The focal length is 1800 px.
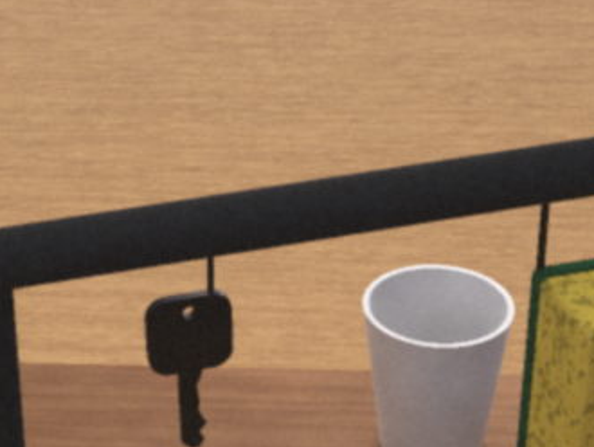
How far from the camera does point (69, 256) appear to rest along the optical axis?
519 mm

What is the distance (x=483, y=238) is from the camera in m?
2.71

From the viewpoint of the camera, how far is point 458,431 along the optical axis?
1.05 meters

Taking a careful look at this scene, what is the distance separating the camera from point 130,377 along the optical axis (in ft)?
3.75

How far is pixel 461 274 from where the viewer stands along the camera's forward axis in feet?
3.53

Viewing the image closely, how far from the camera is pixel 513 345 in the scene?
8.104 ft
